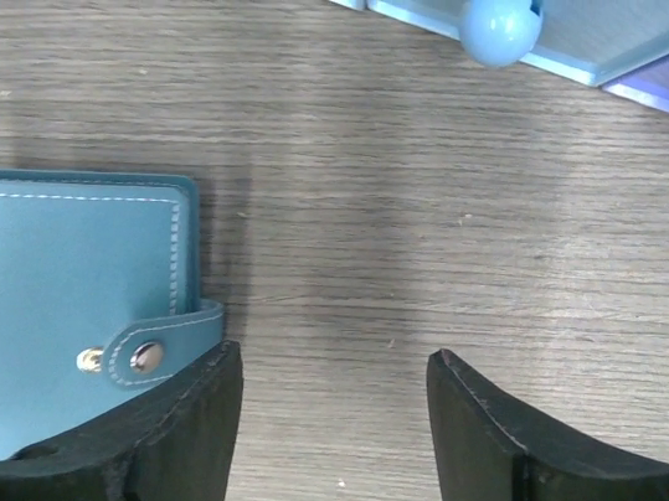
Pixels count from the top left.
In this image, should the gripper shift left or right to narrow the gap between itself and the round metal snap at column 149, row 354?
=> Left
Should the gripper translate right or left in the image frame to decrease separation from the blue wallet?
=> Left
